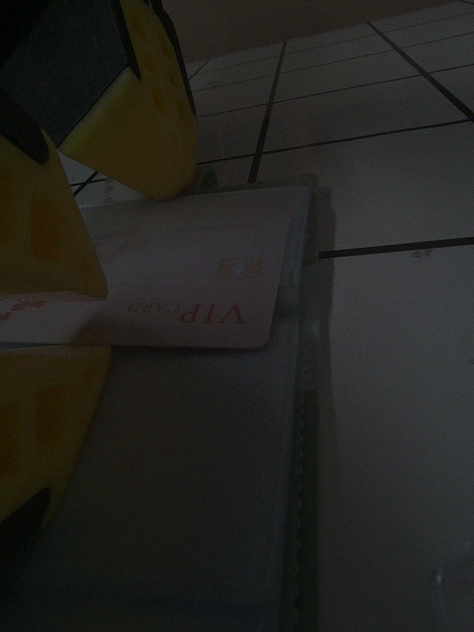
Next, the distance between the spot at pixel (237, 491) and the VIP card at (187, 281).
approximately 5.5 cm
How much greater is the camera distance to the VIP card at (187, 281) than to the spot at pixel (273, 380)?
approximately 2.4 cm
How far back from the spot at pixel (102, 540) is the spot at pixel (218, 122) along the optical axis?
approximately 19.8 cm
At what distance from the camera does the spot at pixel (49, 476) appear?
approximately 6.3 cm
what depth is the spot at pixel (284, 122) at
approximately 23.0 cm
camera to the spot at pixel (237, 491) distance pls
approximately 6.3 cm
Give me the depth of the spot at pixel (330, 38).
approximately 44.3 cm
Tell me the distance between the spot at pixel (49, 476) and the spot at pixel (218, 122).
approximately 25.1 cm
